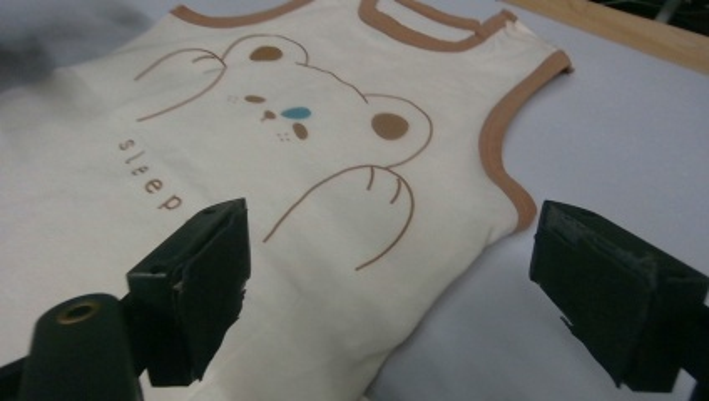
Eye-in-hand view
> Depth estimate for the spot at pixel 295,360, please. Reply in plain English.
The spot at pixel 295,360 has a depth from the camera of 0.126 m.
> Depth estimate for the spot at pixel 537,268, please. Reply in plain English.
The spot at pixel 537,268 has a depth from the camera of 0.093 m.
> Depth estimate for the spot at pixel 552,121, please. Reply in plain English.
The spot at pixel 552,121 has a depth from the camera of 0.201 m.
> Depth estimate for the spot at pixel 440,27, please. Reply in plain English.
The spot at pixel 440,27 has a depth from the camera of 0.267 m.
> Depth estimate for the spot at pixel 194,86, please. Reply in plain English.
The spot at pixel 194,86 has a depth from the camera of 0.228 m.
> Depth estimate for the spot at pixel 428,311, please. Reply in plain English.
The spot at pixel 428,311 has a depth from the camera of 0.136 m.
